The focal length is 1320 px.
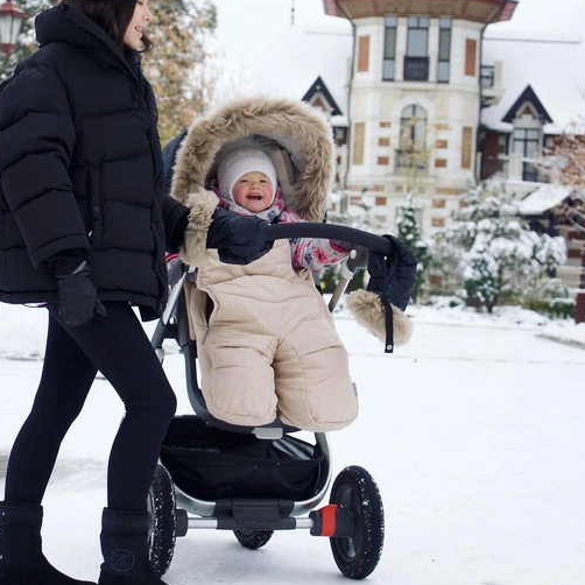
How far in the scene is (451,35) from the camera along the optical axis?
4896cm

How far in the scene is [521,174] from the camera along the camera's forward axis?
49.8 meters

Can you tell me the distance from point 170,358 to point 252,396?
9.95 metres

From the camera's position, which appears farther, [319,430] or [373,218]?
[373,218]

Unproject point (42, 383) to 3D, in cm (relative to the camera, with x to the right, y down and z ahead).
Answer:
(-73, 27, 387)

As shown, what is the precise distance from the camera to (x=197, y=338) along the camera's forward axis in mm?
4393

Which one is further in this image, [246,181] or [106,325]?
[246,181]

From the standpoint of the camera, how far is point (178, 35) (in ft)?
94.8

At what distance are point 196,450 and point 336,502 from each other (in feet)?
1.74

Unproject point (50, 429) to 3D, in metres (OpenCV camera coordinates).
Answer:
(-0.70, 0.40, 3.84)

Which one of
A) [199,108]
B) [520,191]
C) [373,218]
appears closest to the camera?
[199,108]

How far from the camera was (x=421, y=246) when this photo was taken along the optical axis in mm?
36296

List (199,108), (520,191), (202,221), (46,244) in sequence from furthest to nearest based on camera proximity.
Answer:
(520,191)
(199,108)
(202,221)
(46,244)

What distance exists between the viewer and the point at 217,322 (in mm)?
4283

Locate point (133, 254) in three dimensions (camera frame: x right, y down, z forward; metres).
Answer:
(-0.44, -0.10, 3.62)

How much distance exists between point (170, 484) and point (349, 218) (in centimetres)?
3572

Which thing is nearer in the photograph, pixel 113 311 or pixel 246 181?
pixel 113 311

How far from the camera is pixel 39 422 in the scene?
384 cm

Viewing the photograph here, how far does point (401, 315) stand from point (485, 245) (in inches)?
1215

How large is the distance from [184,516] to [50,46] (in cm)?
151

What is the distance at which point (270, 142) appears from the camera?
4.83m

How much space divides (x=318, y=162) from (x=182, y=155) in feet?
1.63

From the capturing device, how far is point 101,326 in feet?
11.8
